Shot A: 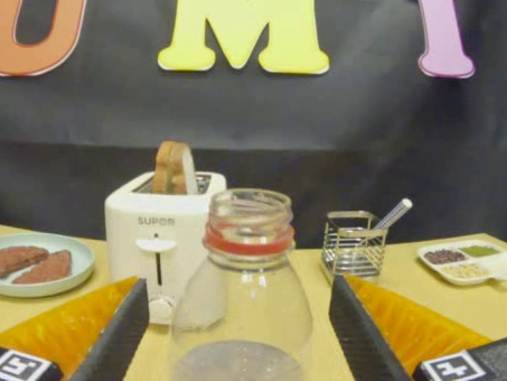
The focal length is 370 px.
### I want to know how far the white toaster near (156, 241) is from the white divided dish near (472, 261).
roughly 18.7 inches

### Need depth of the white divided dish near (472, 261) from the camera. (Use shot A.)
roughly 19.6 inches

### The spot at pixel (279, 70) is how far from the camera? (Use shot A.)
roughly 25.5 inches

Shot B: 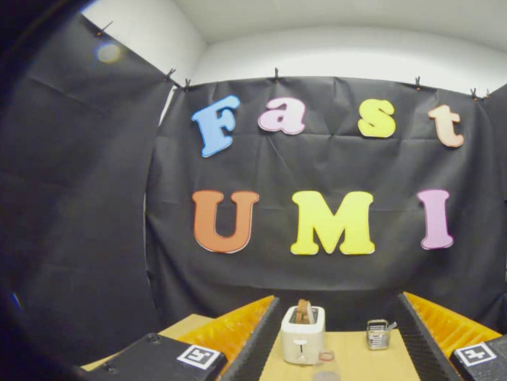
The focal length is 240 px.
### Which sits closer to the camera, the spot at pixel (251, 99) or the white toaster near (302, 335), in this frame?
the white toaster near (302, 335)

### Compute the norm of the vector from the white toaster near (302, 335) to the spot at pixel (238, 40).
roughly 80.6 inches

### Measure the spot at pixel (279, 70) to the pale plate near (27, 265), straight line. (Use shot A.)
roughly 22.5 inches

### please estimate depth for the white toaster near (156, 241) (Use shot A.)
roughly 12.2 inches

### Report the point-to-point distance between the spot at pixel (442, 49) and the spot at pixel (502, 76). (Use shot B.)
roughly 20.0 inches

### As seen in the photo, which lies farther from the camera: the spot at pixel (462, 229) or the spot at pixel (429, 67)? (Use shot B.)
the spot at pixel (429, 67)

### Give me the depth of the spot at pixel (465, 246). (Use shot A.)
roughly 22.6 inches

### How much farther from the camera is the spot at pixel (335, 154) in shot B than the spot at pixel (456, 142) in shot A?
10.6 inches

